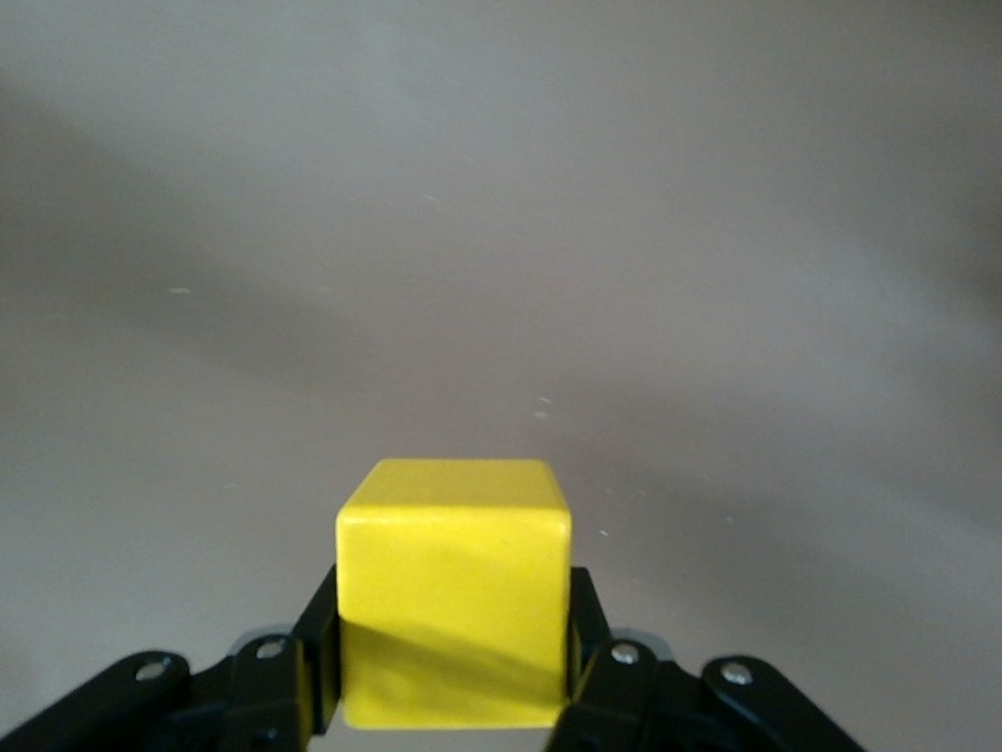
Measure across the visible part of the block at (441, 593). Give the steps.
Real size ≈ 5.0 cm
Edge pixels: (338, 593), (569, 593)
Size in the image = 569 − 338 = 231 px
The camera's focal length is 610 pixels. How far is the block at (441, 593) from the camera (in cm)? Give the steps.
Distance = focal length × real size / size in the image = 610 × 5.0 / 231 = 13.2 cm
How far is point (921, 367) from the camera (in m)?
0.368
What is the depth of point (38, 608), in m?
0.493
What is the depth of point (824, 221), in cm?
35.6
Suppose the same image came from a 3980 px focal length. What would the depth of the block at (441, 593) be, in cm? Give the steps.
Distance = focal length × real size / size in the image = 3980 × 5.0 / 231 = 86.1 cm
